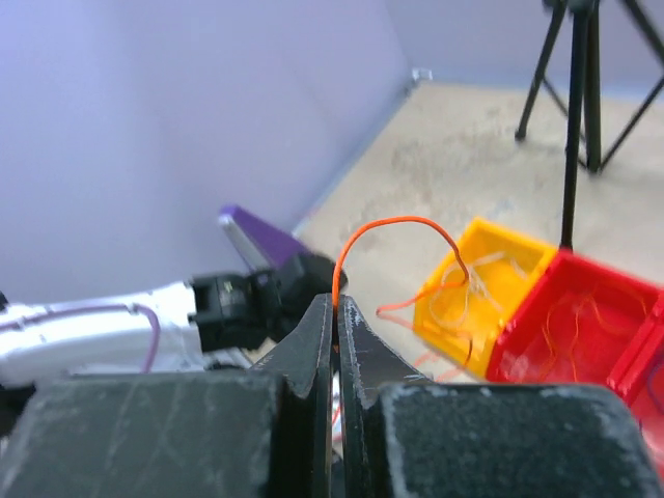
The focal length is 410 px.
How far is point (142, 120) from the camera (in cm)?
65.4
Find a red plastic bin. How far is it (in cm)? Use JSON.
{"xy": [596, 308], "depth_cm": 49.7}
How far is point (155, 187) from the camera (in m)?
0.704
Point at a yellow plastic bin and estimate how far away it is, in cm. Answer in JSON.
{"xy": [505, 261], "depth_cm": 59.5}
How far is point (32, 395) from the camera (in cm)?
40.4
